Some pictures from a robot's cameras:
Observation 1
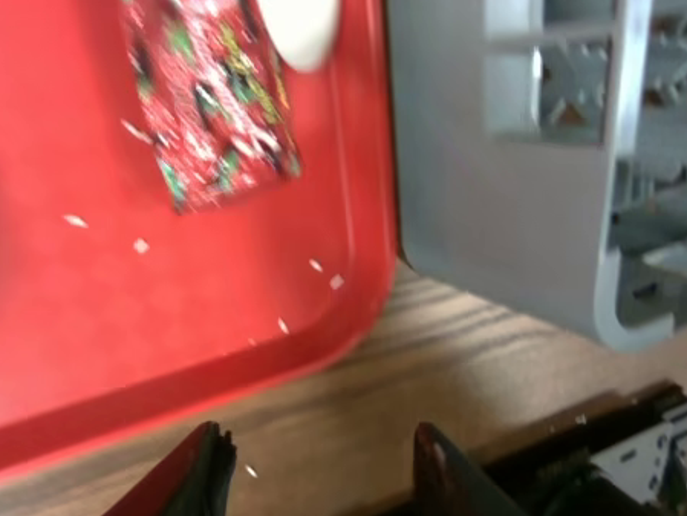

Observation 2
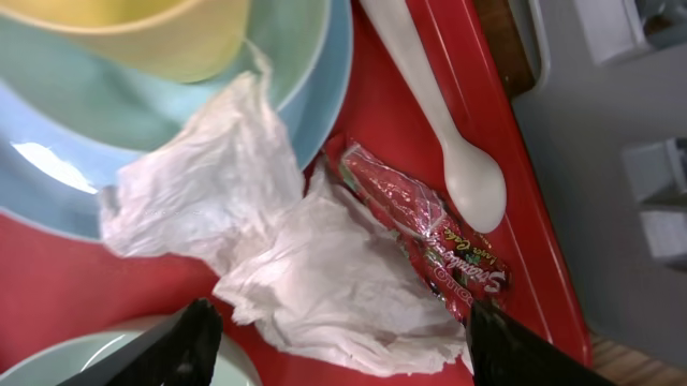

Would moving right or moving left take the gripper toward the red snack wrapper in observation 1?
left

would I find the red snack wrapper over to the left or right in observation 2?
right

